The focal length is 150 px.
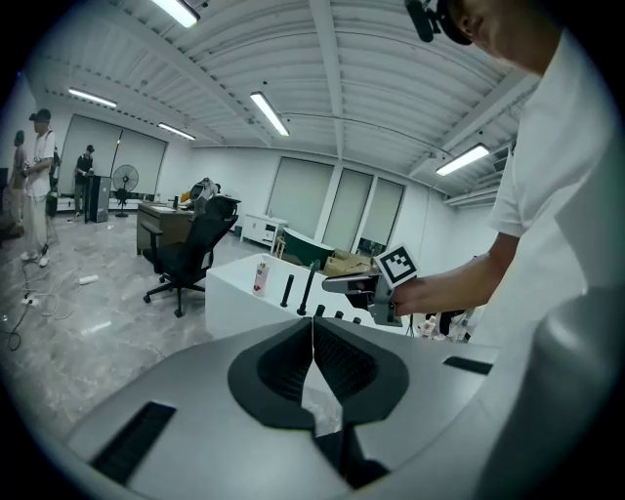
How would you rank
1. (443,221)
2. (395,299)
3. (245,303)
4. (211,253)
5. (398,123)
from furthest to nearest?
(443,221) → (398,123) → (211,253) → (245,303) → (395,299)

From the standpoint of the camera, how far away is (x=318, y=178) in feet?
11.97

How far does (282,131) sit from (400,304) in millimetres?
3218

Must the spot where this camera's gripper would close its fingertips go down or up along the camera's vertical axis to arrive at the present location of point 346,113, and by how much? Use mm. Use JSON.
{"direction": "up", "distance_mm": 2252}

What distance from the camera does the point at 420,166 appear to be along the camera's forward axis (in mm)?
2281

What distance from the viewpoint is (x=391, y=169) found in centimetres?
303.5

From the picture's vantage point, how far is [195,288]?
1248 mm

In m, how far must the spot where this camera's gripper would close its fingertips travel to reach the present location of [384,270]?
0.18

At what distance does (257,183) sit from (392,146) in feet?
11.50

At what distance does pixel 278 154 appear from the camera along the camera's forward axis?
12.143 ft

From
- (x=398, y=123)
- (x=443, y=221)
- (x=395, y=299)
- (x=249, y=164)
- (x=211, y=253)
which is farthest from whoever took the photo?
(x=249, y=164)

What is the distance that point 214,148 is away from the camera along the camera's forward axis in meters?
3.94

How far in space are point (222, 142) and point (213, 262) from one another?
4.09 m

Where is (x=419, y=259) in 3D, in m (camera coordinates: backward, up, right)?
(-3.280, -0.286, 2.741)

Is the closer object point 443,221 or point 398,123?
point 398,123

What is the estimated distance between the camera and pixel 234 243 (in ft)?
10.91

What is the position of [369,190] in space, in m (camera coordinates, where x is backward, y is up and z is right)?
(-3.386, 1.419, 1.427)

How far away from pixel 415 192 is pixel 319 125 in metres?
2.74

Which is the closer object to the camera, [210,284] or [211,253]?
[210,284]

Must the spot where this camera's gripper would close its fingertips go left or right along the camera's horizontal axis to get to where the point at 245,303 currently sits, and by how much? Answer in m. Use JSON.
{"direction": "left", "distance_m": 0.407}

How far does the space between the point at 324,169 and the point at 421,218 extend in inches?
109.06

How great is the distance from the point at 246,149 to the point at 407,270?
5169mm

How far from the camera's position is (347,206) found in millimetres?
3602

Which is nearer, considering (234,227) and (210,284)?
(210,284)

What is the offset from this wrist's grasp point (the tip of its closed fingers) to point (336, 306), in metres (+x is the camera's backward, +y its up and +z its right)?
(-0.868, -0.350, 0.162)

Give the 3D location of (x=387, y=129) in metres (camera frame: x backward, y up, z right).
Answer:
(-1.718, 1.785, 1.128)

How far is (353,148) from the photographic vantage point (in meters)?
3.01
